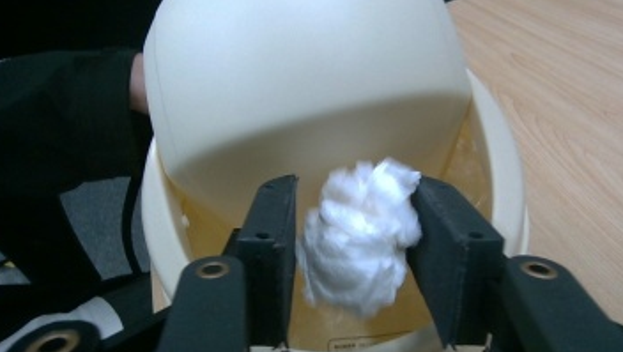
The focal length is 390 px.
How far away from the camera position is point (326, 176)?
0.115 m

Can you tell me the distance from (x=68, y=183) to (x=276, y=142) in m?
0.285

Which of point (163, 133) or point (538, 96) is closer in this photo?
point (163, 133)

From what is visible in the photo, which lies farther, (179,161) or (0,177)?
(0,177)

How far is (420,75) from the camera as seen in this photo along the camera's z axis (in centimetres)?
10.5

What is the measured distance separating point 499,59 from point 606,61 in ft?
0.325

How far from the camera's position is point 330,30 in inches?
4.07

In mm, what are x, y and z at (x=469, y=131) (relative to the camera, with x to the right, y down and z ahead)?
(51, -14, 122)

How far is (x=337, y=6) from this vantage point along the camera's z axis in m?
0.104

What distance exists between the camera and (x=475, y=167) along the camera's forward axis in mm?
121

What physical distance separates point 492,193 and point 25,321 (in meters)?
0.394

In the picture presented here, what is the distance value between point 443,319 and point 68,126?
0.992 ft

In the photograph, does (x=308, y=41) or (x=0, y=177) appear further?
(x=0, y=177)

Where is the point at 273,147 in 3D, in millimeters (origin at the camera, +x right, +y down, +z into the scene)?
(-11, -8, 110)

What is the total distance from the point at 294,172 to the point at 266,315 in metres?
0.052

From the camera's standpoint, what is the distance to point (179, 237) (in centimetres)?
11.5

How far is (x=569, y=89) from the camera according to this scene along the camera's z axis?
1.192 feet

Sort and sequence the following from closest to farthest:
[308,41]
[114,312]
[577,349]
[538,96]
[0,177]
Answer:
[577,349] < [308,41] < [0,177] < [114,312] < [538,96]

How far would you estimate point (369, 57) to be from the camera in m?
0.103

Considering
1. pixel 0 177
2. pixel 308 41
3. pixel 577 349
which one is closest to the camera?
pixel 577 349

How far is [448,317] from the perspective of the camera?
0.074 metres

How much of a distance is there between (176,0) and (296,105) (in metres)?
0.049

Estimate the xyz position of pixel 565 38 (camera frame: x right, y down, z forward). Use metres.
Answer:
(0.284, -0.155, 0.422)
